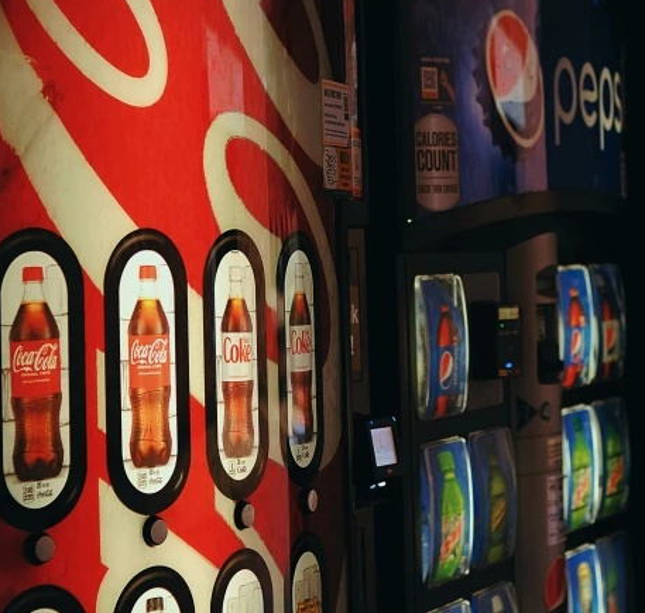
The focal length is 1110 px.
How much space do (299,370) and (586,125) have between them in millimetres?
1761

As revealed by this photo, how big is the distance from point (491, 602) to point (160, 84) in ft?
6.34

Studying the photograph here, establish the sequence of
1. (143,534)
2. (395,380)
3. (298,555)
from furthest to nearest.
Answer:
(395,380) → (298,555) → (143,534)

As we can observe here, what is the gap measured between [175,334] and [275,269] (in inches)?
12.4

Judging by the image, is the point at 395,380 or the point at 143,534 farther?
the point at 395,380

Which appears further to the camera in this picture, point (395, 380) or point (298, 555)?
point (395, 380)

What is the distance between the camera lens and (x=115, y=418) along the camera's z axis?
1977mm

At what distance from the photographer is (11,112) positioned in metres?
1.83

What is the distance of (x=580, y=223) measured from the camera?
383 cm

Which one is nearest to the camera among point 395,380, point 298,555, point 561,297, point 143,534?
point 143,534

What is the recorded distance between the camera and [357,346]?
282 centimetres

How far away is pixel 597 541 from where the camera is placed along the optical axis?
395 cm

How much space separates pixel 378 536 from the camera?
9.95 ft

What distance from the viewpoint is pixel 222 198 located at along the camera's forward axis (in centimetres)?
216

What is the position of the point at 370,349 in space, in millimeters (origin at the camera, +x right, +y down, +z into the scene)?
(130, 117, 3018)

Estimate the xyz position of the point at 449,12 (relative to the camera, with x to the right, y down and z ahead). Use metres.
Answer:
(0.36, -0.82, 3.08)

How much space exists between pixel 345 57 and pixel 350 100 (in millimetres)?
105

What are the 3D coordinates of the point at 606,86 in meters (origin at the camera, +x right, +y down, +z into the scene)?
(0.98, -0.76, 3.83)

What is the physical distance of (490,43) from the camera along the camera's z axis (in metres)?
3.21

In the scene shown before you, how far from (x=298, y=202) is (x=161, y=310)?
465 millimetres

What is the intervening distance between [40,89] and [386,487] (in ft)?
4.96

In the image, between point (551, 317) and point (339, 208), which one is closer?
point (339, 208)

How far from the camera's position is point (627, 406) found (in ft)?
13.6
